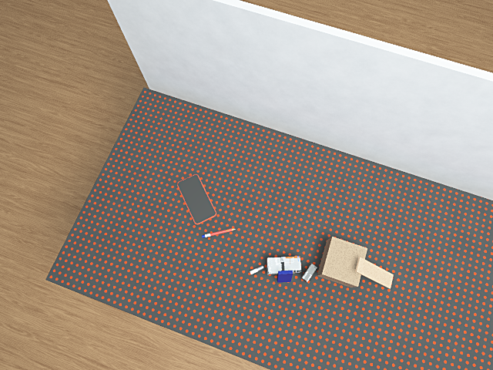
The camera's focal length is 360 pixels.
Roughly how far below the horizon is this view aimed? About 73°
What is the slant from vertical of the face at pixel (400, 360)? About 90°
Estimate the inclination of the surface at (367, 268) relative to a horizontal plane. About 36°
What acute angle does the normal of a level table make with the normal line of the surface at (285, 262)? About 0°
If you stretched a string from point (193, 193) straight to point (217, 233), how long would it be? About 155 millimeters
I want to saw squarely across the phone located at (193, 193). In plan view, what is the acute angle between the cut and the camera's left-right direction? About 26°
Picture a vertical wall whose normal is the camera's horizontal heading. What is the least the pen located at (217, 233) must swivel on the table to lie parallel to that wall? About 13°
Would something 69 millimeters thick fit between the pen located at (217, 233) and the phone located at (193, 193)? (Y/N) N
